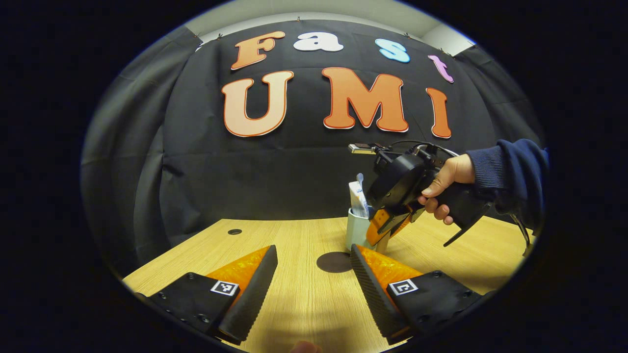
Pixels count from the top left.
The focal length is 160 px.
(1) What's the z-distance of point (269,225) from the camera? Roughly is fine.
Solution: Approx. 61 cm.
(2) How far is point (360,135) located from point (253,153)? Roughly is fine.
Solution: Approx. 44 cm.
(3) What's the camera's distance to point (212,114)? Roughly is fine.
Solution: Approx. 56 cm.
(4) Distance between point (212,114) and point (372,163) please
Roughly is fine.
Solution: Approx. 78 cm.
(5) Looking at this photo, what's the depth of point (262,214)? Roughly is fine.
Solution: Approx. 67 cm.
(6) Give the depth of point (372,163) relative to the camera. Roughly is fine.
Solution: Approx. 63 cm.
